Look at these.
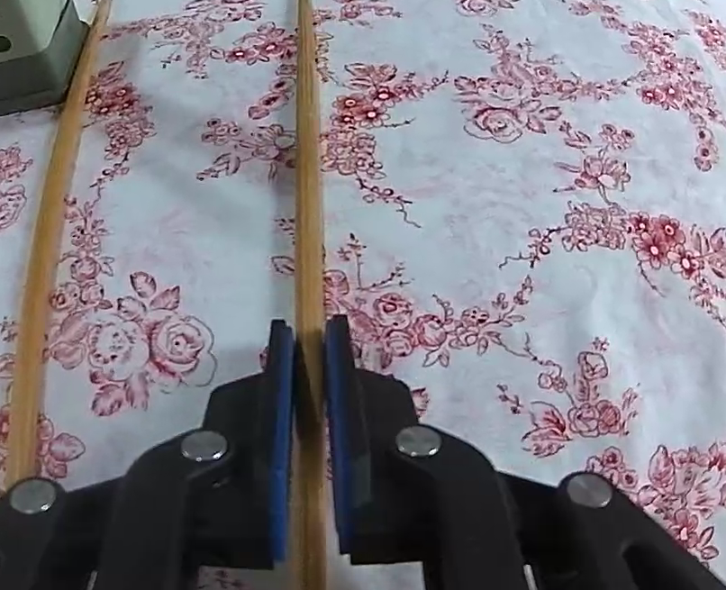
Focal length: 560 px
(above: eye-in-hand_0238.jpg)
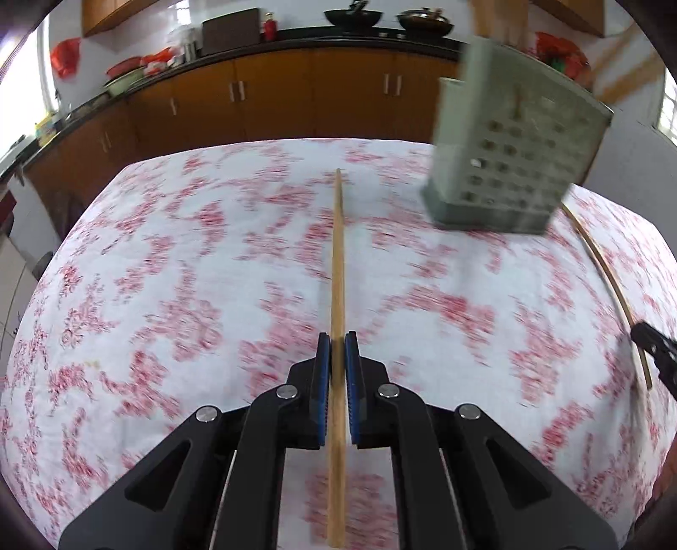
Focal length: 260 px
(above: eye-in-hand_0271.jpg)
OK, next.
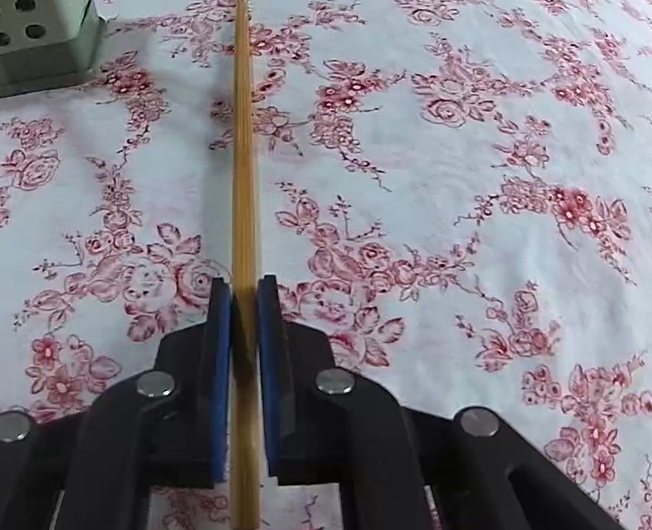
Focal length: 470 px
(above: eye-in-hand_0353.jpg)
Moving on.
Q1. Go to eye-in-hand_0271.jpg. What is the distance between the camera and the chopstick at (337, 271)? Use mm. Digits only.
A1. 150

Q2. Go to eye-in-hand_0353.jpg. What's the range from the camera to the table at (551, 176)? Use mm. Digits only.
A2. 175

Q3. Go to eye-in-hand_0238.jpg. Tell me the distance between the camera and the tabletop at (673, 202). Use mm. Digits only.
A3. 161

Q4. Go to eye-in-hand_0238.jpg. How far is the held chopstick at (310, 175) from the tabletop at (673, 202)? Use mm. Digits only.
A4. 119

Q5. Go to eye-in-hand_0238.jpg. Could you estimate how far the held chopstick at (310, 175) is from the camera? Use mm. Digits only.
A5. 160

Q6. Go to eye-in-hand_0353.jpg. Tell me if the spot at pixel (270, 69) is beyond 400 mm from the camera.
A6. No

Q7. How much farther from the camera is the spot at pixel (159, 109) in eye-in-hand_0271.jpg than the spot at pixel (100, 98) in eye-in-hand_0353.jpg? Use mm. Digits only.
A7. 813

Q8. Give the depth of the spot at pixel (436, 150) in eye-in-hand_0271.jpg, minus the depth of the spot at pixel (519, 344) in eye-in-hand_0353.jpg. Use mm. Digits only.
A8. 34

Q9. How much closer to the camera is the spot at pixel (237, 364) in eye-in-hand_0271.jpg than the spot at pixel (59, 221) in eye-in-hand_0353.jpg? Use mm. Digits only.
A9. 21

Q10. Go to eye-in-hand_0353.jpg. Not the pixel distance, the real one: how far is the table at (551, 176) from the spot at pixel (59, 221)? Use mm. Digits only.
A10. 189

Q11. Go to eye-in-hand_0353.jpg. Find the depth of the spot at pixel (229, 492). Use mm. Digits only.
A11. 110

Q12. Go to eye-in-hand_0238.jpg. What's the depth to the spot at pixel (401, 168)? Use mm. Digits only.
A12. 165

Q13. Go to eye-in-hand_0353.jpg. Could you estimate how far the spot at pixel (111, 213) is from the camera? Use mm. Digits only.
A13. 148

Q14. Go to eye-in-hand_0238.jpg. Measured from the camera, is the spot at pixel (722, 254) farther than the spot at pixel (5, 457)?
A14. Yes

